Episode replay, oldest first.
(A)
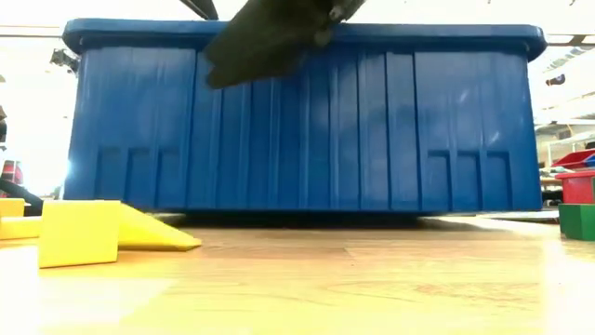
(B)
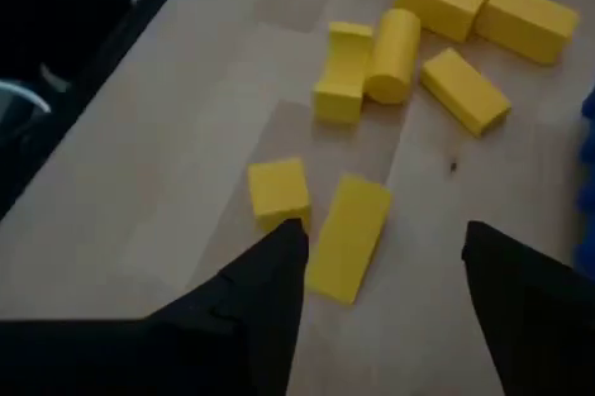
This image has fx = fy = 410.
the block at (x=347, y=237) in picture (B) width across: 1.2 inches
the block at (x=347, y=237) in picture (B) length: 2.6 inches
